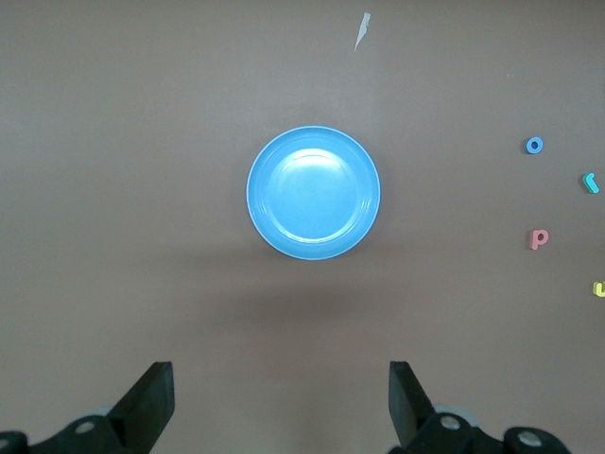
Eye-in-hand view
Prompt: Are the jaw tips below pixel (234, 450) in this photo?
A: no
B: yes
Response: A

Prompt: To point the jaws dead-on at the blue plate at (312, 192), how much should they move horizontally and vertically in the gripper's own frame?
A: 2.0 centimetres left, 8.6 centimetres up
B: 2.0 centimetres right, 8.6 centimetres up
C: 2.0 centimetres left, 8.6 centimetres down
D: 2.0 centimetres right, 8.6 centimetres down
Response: B

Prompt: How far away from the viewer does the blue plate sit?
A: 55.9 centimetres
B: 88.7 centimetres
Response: A

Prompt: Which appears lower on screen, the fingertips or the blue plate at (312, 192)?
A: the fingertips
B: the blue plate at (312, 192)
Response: A

